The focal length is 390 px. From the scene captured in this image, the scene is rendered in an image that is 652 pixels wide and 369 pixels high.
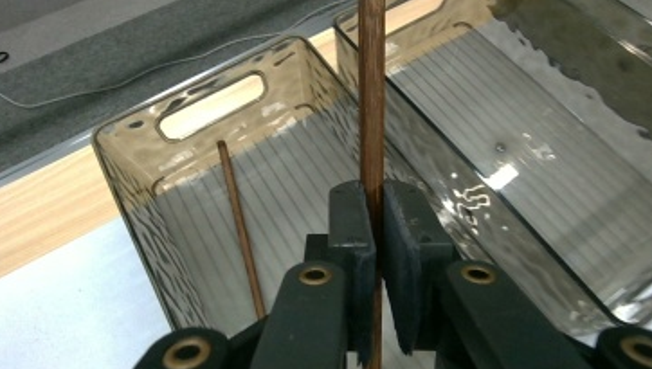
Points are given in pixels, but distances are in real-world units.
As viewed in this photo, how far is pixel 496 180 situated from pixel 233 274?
207mm

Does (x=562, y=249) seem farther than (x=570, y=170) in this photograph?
No

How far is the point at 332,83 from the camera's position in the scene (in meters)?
0.271

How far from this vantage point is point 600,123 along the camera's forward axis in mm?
301

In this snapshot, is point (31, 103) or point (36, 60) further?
point (36, 60)

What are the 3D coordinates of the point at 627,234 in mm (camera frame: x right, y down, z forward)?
(216, 36, 270)

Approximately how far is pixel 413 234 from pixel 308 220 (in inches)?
8.59

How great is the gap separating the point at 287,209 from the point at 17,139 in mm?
1311

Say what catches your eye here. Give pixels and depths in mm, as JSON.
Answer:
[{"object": "brown chopstick", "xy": [371, 78], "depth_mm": 86}]

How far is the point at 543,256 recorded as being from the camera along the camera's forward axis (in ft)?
0.664

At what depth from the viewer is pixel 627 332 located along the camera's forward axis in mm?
55

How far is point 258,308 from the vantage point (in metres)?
0.257

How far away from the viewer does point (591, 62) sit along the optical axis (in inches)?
11.20

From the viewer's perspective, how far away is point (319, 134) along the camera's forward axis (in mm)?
324

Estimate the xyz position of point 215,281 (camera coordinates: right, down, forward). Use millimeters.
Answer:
(-76, 67, 272)

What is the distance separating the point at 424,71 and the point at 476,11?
0.079 meters

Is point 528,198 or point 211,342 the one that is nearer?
point 211,342

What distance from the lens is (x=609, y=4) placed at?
27.4 centimetres
